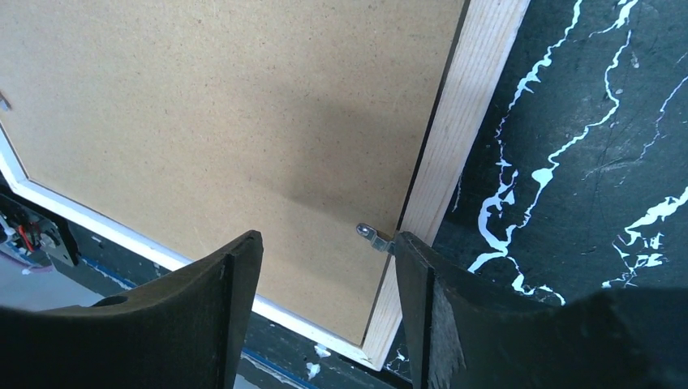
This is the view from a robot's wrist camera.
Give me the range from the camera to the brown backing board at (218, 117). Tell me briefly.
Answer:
Close to 16.9 centimetres.
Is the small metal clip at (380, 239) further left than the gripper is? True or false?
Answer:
False
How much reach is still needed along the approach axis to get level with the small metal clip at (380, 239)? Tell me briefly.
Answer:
About 0.8 centimetres along the axis.
